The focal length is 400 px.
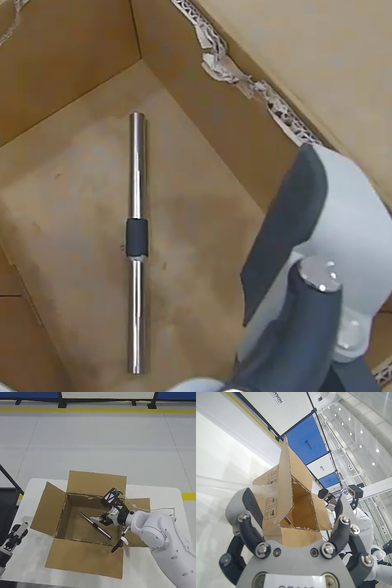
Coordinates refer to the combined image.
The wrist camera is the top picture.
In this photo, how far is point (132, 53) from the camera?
37.9cm

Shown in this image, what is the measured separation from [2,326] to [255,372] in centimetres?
26.1

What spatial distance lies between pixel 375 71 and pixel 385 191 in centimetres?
5.9

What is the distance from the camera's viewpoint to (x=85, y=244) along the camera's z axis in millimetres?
360

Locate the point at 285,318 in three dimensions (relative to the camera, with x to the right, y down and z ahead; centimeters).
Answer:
(1.5, 2.2, 8.0)

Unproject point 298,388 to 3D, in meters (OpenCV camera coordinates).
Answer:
(0.016, 0.031, 0.073)

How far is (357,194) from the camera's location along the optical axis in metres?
0.10

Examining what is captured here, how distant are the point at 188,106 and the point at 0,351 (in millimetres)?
242

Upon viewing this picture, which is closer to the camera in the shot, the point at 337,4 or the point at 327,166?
the point at 327,166

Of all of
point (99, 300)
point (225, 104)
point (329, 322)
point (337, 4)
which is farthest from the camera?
point (99, 300)

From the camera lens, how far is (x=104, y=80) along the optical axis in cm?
38.7

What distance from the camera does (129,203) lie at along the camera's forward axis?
0.36 m

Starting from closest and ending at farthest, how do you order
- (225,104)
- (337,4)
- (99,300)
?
(337,4)
(225,104)
(99,300)

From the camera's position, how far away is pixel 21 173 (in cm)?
37.1

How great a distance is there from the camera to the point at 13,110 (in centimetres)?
33.8

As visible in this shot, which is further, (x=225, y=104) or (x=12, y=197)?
(x=12, y=197)

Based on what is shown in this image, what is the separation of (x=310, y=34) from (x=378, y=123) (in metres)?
0.06

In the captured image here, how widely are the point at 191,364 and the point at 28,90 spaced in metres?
0.26

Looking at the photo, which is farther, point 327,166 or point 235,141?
point 235,141

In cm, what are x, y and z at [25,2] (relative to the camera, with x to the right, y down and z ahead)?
(-11.8, -13.2, 24.7)

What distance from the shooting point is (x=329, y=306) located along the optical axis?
0.08 m

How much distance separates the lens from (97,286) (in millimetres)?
353

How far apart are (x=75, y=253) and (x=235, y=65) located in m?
0.22
